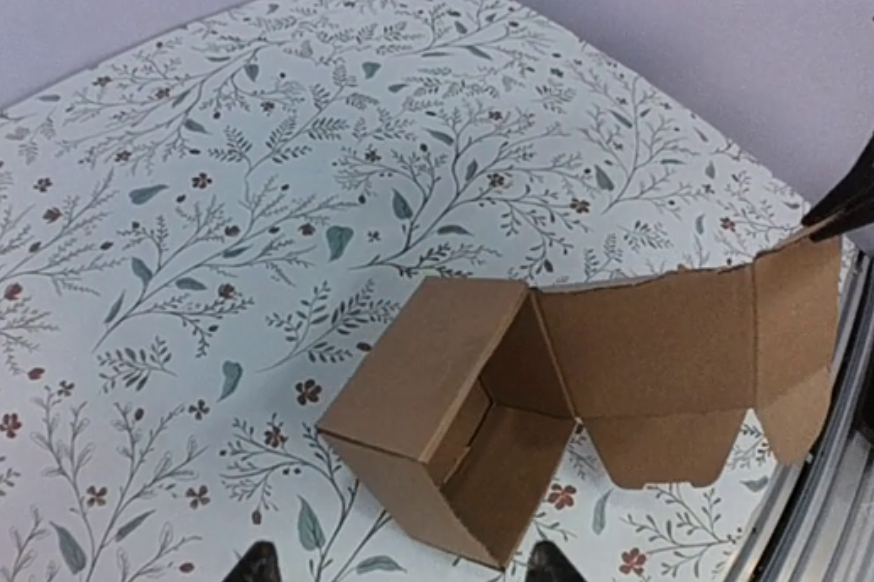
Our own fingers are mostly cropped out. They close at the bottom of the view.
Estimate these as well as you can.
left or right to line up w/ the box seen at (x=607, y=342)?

right

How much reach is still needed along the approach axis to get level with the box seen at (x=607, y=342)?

0.167 m more.

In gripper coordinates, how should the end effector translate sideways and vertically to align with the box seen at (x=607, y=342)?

Shift 0.098 m to the right and 0.055 m down.

